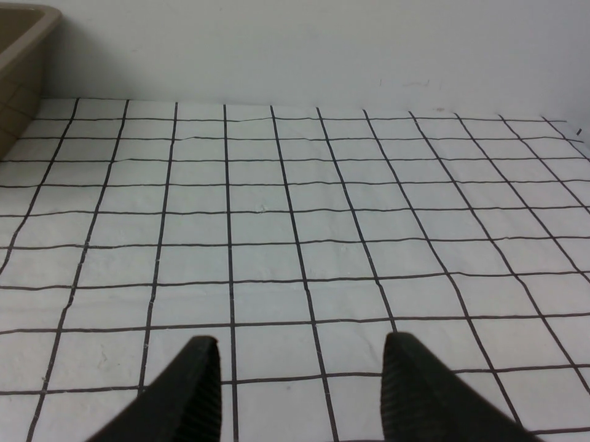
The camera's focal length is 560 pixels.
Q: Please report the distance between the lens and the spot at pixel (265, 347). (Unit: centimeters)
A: 31.5 cm
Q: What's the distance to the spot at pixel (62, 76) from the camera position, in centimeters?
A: 56.1 cm
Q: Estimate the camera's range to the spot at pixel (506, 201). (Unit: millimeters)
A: 463 mm
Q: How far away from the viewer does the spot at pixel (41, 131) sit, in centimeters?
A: 51.0 cm
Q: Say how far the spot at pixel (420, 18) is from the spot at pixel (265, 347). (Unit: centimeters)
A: 37.9 cm
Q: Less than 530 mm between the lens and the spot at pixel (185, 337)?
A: yes
